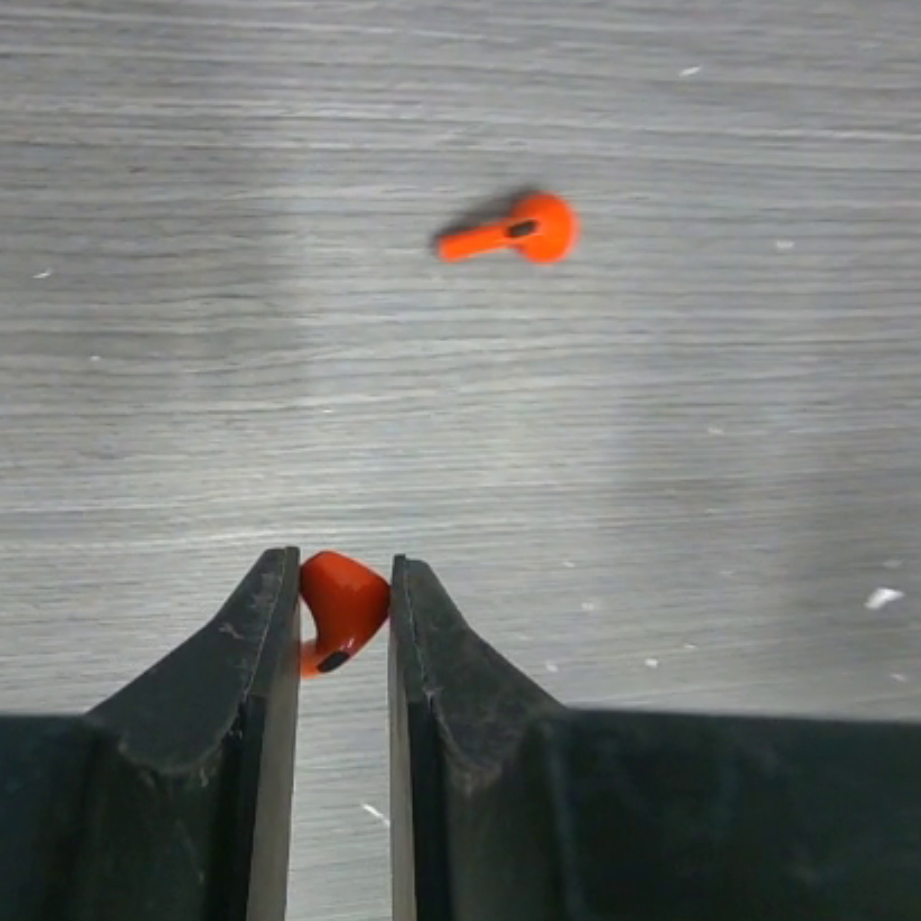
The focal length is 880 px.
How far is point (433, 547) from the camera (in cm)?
24.6
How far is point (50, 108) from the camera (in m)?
0.186
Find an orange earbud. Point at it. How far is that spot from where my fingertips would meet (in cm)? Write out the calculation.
Where the fingertips would meet: at (336, 571), depth ≈ 14.9 cm
Orange earbud: at (346, 597), depth ≈ 14.5 cm
Ahead = object depth − fingertip depth = 14.5 − 14.9 = -0.4 cm
Right of the fingertips ≈ 0.2 cm
Down from the fingertips ≈ 0.4 cm
Straight-line distance = √(ahead² + right² + down²) = √((-0.4)² + 0.2² + 0.4²) = 0.6 cm
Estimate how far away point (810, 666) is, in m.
0.293
